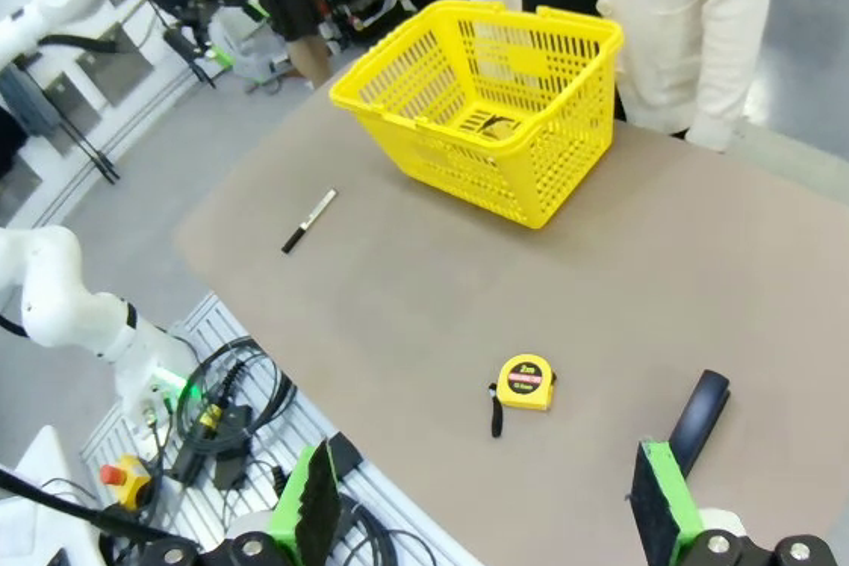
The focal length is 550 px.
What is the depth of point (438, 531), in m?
0.681
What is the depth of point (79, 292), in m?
0.730
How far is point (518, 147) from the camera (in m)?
0.551
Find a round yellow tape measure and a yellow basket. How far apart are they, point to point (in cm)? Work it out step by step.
Round yellow tape measure: at (527, 377), depth ≈ 58.4 cm
Yellow basket: at (486, 100), depth ≈ 89.2 cm
Difference in the image plane ≈ 41.2 cm
Depth difference = 89.2 - 58.4 = 30.8 cm
Straight-line distance = √(difference in the image plane² + depth difference²) = √(41.2² + 30.8²) = 51.4 cm
